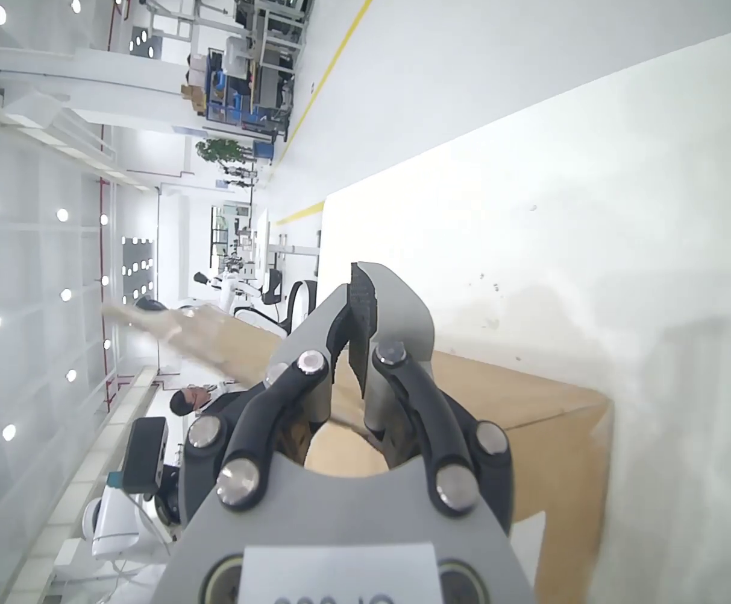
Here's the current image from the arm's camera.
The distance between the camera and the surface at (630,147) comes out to 0.16 meters.
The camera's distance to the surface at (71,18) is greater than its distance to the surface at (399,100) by 1.91 meters.
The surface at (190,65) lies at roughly 4.48 meters from the camera.
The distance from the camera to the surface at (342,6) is 2.31 meters.
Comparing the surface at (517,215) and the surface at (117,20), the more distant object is the surface at (117,20).
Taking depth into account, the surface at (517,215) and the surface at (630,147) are 0.09 meters apart.
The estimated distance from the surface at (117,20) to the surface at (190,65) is 1.65 meters.
